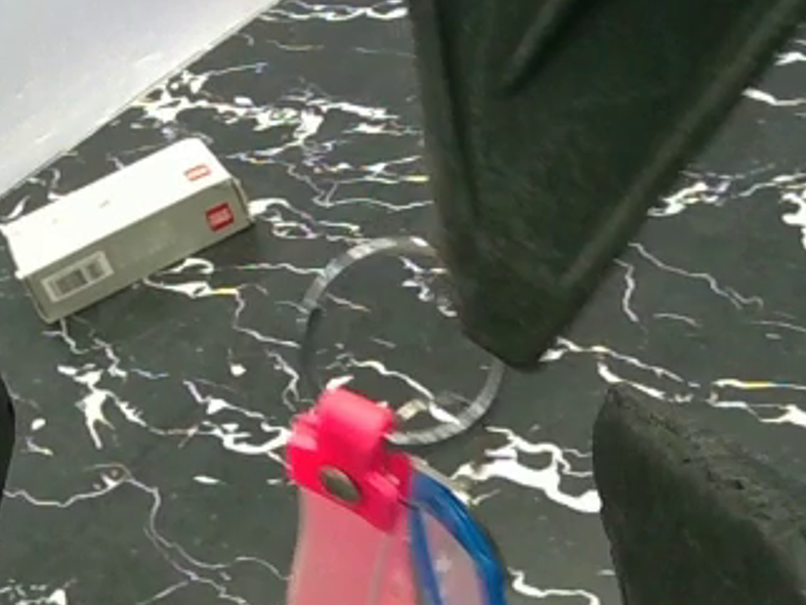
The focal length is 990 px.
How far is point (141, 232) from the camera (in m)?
0.478
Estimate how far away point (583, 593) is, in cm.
29.4
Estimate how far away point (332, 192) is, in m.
0.507
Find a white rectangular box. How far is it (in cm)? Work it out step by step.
Pixel: (144, 217)
Endpoints: (21, 277), (229, 176)
Size in the image = sqrt((229 - 21)^2 + (277 - 176)^2) = 231 px
Actual size ≈ 11.0 cm
Distance = focal length * actual size / size in the image = 990 * 11.0 / 231 = 47.1 cm
